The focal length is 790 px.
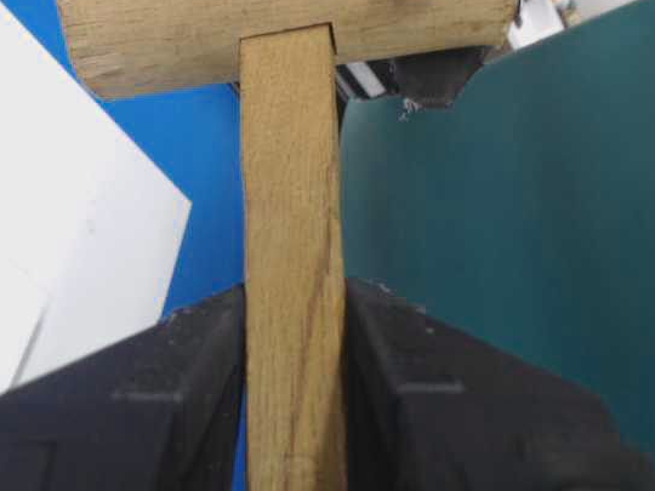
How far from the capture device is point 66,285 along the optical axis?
16.30 inches

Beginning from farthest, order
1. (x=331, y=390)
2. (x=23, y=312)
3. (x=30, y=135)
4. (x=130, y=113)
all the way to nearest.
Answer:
(x=130, y=113) → (x=30, y=135) → (x=23, y=312) → (x=331, y=390)

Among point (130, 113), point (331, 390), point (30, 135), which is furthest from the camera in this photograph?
point (130, 113)

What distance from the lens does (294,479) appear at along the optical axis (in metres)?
0.121

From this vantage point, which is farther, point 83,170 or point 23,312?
point 83,170

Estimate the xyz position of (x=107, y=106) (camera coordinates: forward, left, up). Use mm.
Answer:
(508, 142, 90)

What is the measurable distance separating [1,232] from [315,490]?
1.035 feet

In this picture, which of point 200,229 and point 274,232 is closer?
point 274,232

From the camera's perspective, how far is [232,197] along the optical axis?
60.7 cm

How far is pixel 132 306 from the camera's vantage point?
17.91 inches

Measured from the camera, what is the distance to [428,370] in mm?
90

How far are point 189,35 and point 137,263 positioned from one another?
340 millimetres

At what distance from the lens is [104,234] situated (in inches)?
18.00

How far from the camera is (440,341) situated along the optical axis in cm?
10.0

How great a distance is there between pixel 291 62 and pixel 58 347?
292 millimetres

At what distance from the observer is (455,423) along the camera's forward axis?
7.7 centimetres

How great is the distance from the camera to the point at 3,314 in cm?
35.1

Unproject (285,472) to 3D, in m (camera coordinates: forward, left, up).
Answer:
(0.122, 0.007, -0.035)

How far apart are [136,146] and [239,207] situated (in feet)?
0.379

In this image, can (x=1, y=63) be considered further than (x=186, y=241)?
No

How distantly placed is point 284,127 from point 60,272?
304mm

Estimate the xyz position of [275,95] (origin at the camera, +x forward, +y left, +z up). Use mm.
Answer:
(145, 9, 28)
